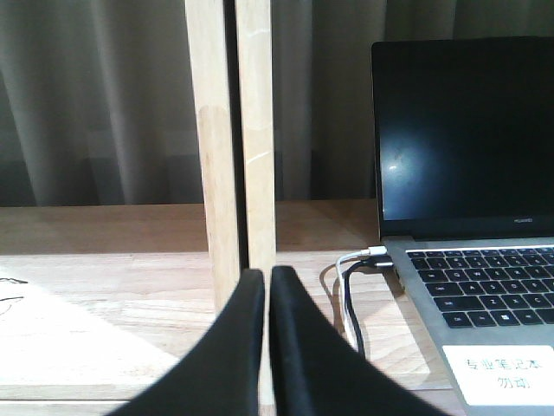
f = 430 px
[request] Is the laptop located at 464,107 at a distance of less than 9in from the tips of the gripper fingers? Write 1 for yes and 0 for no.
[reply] 0
